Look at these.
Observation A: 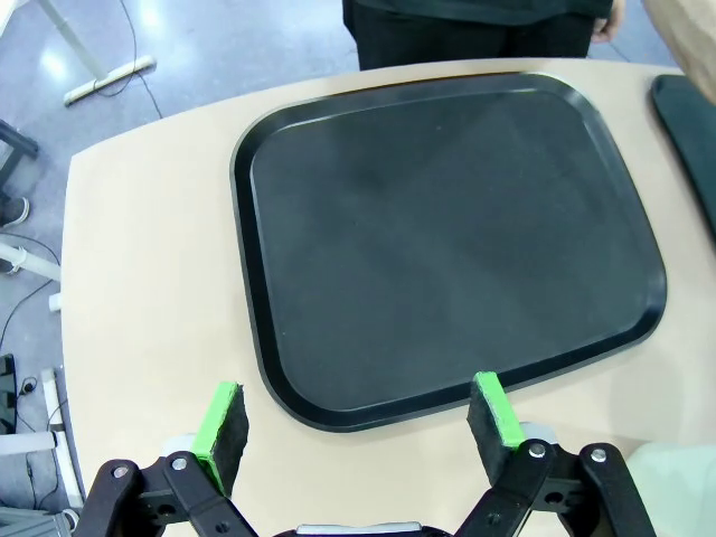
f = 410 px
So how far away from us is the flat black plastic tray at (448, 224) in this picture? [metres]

roughly 0.310 meters

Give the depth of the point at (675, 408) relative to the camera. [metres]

roughly 0.270 meters

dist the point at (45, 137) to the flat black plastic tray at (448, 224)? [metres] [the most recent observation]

roughly 1.990 meters

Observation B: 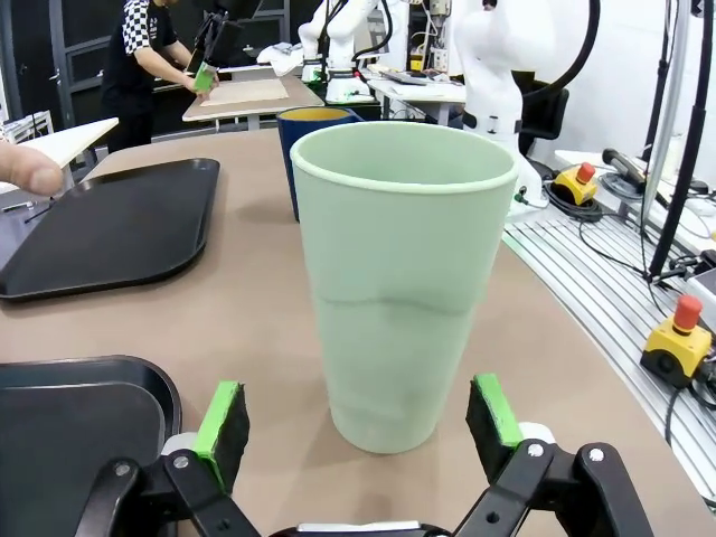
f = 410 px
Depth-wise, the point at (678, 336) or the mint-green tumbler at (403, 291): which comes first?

the mint-green tumbler at (403, 291)

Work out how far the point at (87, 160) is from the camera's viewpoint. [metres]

roughly 3.312 meters

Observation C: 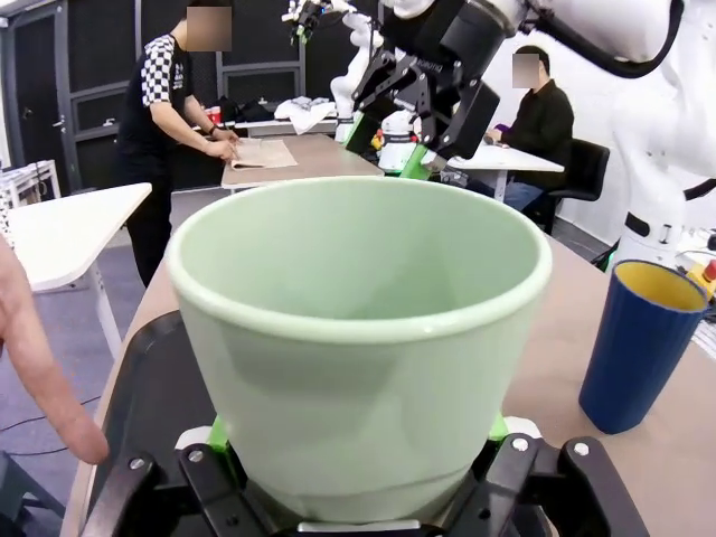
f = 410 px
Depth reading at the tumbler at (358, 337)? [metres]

roughly 0.057 meters

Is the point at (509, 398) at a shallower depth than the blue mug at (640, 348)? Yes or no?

no

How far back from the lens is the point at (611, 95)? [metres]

roughly 2.441 meters

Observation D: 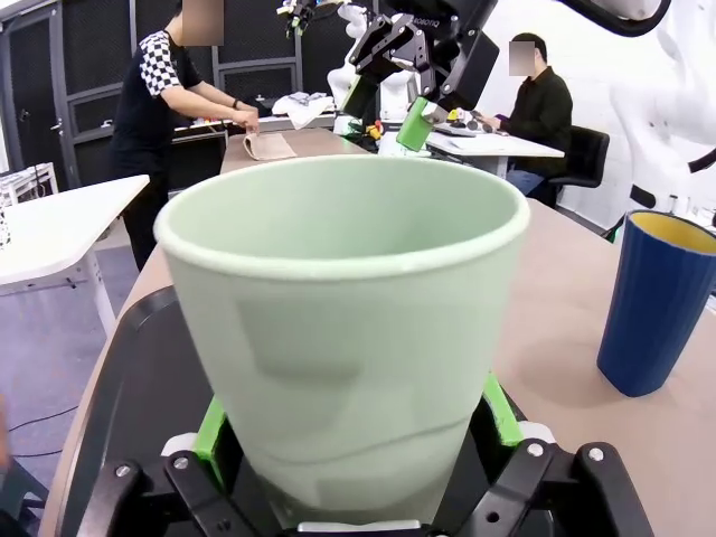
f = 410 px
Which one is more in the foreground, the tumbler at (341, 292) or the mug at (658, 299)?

the tumbler

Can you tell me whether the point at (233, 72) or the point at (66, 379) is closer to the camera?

the point at (66, 379)

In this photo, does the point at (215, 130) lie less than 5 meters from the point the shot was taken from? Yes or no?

yes

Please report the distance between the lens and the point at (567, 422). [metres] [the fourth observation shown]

roughly 0.223 meters

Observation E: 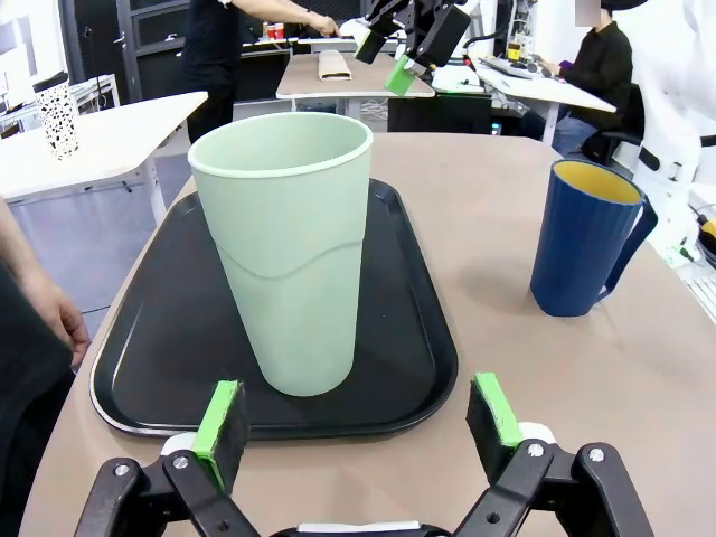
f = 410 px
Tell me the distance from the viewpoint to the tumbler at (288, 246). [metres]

roughly 0.174 meters

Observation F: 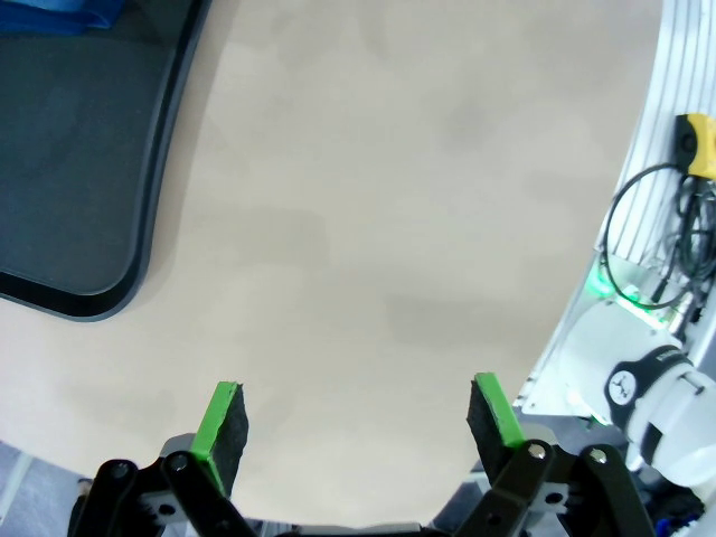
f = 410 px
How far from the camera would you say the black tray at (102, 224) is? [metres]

roughly 0.217 meters

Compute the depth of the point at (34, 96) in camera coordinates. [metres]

roughly 0.178 meters

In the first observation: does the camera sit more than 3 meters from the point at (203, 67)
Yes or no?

no

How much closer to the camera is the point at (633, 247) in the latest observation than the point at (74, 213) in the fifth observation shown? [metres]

1.848 meters

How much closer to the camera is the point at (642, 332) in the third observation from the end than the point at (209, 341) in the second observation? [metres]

0.071 meters

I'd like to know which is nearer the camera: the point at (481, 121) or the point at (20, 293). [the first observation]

the point at (481, 121)

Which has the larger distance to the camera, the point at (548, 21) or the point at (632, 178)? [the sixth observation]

the point at (632, 178)

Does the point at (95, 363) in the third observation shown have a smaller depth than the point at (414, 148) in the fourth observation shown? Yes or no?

no

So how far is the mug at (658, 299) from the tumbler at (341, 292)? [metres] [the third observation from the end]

roughly 0.232 meters

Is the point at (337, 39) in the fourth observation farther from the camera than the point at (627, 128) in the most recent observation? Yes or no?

yes

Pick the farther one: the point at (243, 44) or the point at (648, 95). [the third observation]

the point at (243, 44)

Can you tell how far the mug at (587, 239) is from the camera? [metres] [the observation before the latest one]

roughly 0.261 meters

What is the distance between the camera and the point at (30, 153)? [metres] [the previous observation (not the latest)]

roughly 0.742 meters

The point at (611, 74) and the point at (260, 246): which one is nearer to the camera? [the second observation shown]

the point at (260, 246)

